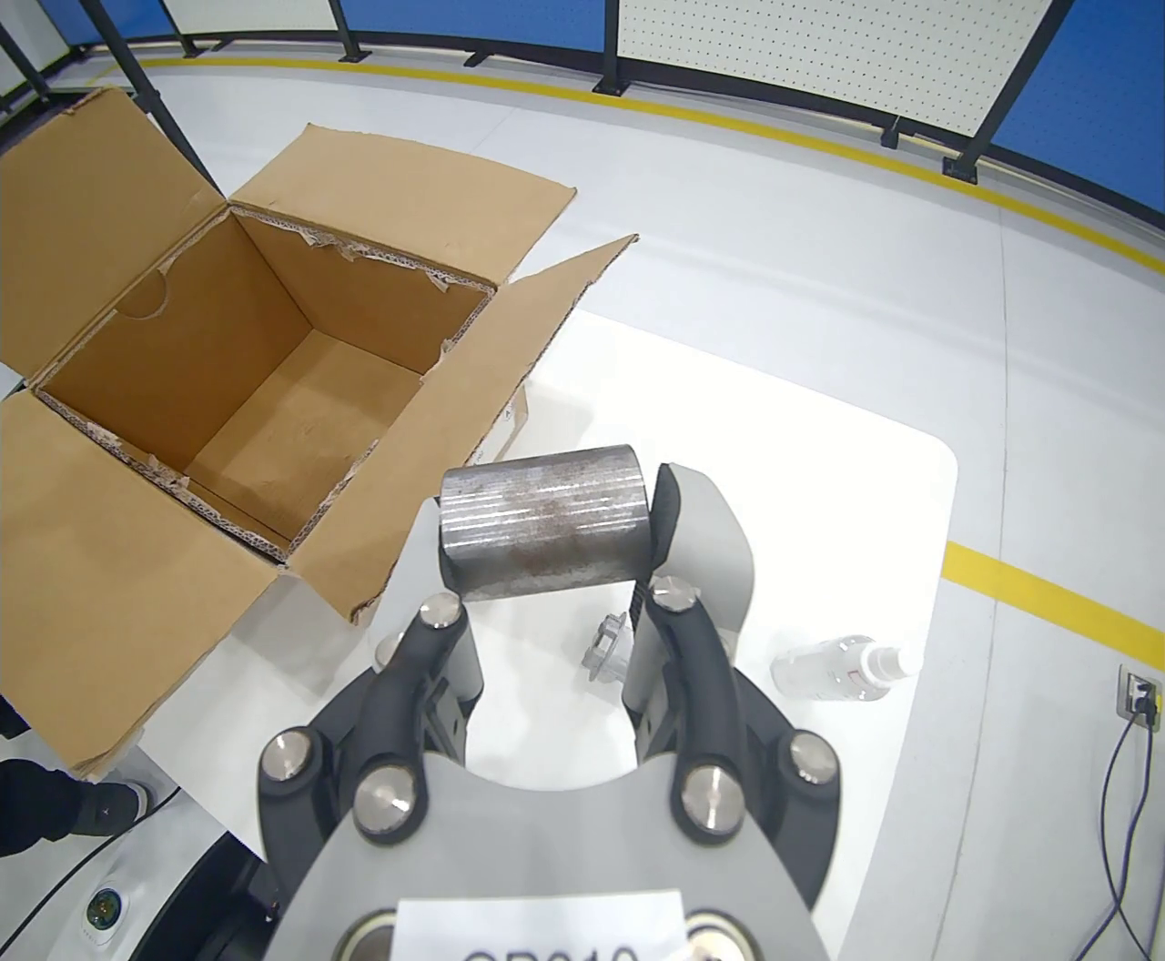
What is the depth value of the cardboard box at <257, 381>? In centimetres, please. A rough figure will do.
48 cm
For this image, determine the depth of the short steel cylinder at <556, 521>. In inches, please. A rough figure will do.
4 in
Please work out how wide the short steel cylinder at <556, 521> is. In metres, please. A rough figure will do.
0.03 m
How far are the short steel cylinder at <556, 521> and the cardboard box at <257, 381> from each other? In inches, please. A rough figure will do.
21 in
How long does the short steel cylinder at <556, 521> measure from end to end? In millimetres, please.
48 mm
